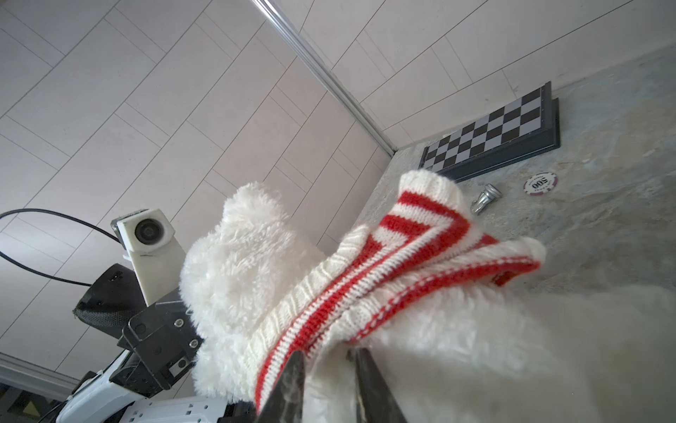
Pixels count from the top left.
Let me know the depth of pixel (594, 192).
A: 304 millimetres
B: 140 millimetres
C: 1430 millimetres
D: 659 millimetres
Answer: A
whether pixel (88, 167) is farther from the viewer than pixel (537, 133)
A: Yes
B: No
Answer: A
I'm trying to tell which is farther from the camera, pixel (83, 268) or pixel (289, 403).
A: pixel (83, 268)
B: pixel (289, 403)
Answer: A
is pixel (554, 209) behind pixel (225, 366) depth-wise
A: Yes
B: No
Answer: A
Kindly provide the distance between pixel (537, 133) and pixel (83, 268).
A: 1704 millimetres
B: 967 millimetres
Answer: B
